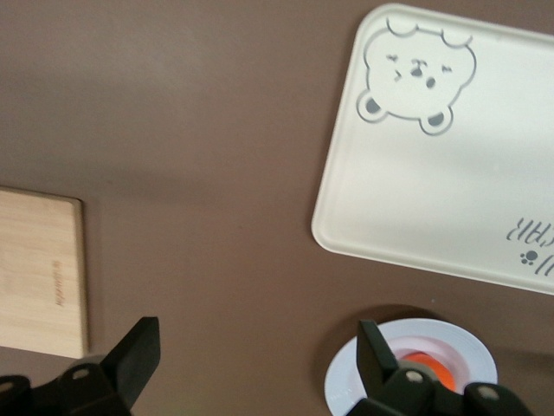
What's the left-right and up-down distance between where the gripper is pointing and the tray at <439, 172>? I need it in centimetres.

right by 19.0, up by 8.7

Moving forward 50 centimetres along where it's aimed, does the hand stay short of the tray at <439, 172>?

No

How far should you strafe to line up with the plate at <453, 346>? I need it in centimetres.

right by 22.9

